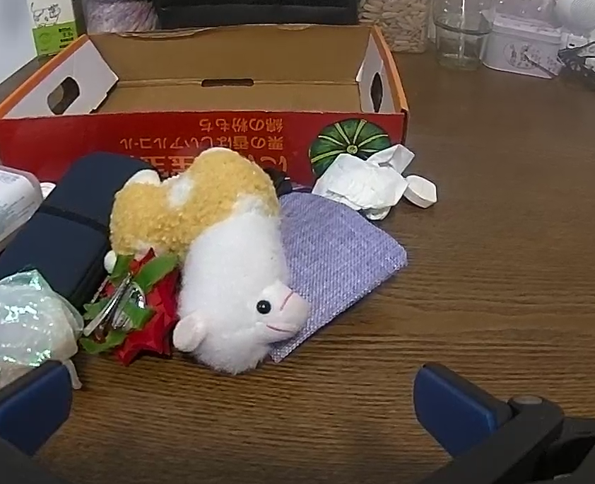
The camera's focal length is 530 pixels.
(1) Please verify whether the lens is less than 0.4 m from the navy pouch located at (x=64, y=226). True or false?
Solution: true
(2) Find the distance between the white-and-yellow plush toy located at (x=230, y=269) and the camera. Reply in plain English.
Solution: The picture puts the white-and-yellow plush toy located at (x=230, y=269) at a depth of 0.252 m.
(3) What distance is the purple cloth located at (x=336, y=262) from the camera at? Reply in plain English.
Solution: The purple cloth located at (x=336, y=262) sits 0.297 m from the camera.
(4) Not the pixel distance, the real one: how far is the purple cloth located at (x=336, y=262) from the red-green bow located at (x=138, y=311)? Reply in plain English.
Solution: From the purple cloth located at (x=336, y=262) to the red-green bow located at (x=138, y=311) it is 0.112 m.
(5) Tell me how far into the scene the crumpled iridescent bag located at (x=18, y=325) sits, measured from the camera. Reply in plain English.
Solution: The crumpled iridescent bag located at (x=18, y=325) has a depth from the camera of 0.226 m.
(6) I need to know: is the red-green bow located at (x=138, y=311) nearer the camera than the pellet container located at (x=393, y=3) is? True or false?
Solution: true
(7) Can you tell how far pixel (x=391, y=269) is from the camera? Reply in plain English.
Solution: Relative to the camera, pixel (x=391, y=269) sits at a depth of 0.294 m.
